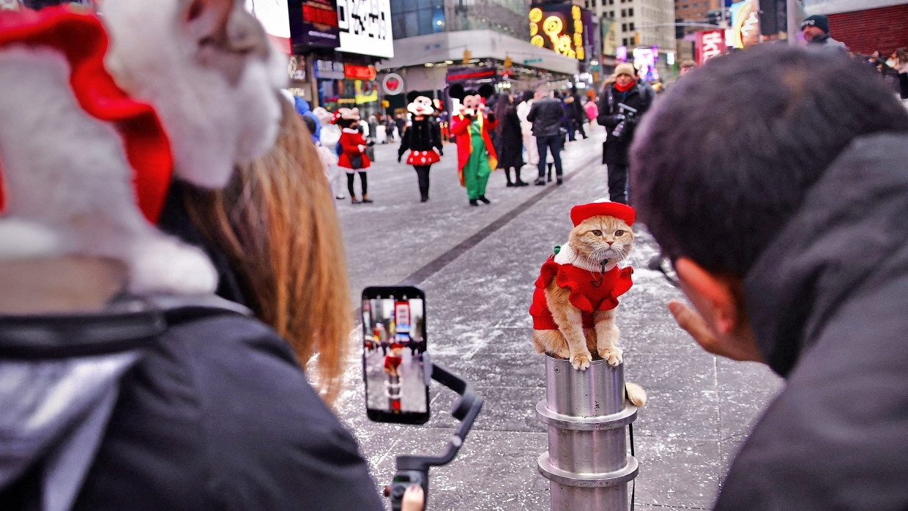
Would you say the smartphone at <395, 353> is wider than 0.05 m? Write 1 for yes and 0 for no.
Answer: 1
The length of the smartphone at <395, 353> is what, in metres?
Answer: Estimated 0.156 m.
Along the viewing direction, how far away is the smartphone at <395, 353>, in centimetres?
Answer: 142.5 cm from the camera.
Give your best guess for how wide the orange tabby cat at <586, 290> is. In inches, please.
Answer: It measures about 6.1 in.
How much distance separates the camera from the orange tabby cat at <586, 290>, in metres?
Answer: Around 2.175 m.
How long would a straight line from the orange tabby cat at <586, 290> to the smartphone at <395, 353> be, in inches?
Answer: Looks like 31.8 in.
